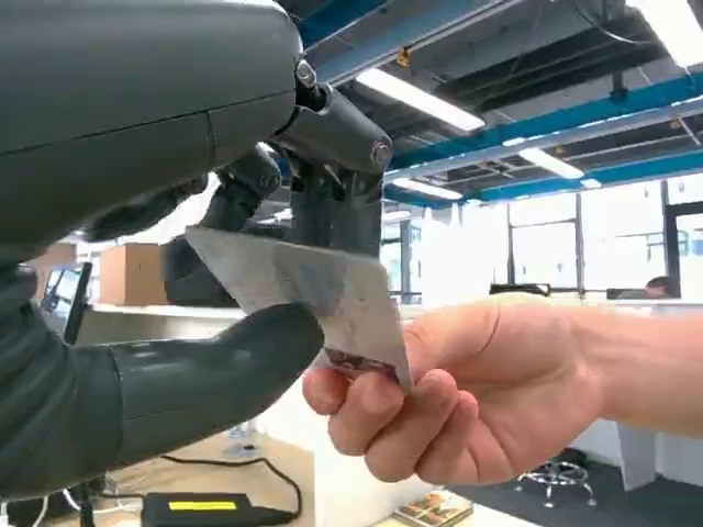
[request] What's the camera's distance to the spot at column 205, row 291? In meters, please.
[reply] 0.650
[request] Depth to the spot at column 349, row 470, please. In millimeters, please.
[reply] 517
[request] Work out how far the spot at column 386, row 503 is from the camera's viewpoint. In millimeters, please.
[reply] 544
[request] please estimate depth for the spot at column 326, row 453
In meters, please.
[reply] 0.499
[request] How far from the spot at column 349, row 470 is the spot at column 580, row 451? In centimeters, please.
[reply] 217.5
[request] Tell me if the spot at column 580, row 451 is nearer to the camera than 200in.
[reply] Yes
